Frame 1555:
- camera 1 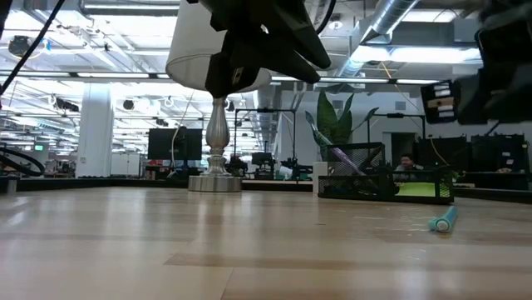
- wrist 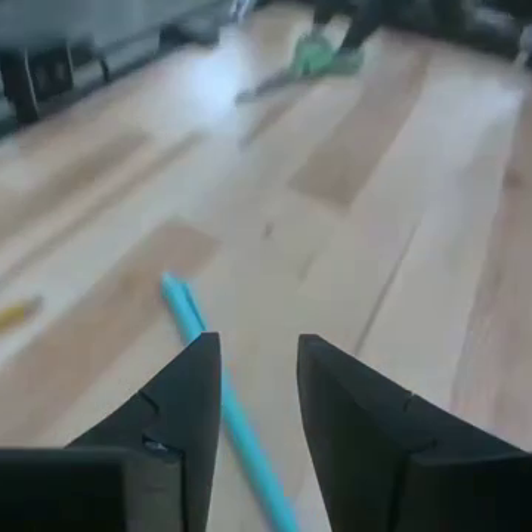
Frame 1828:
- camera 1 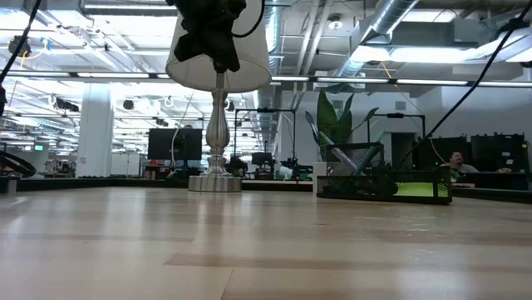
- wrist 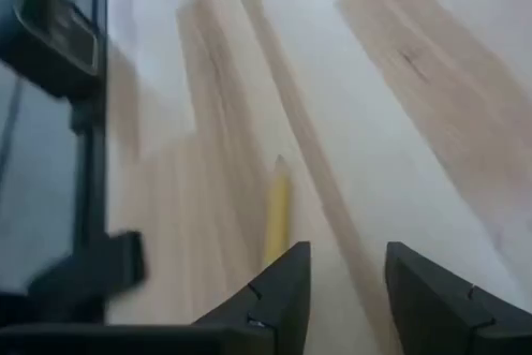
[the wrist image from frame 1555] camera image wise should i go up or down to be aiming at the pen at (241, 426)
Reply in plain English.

Down in the wrist-cam view.

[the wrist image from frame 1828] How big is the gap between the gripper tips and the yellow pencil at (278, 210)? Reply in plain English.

The gap is 3.6 cm.

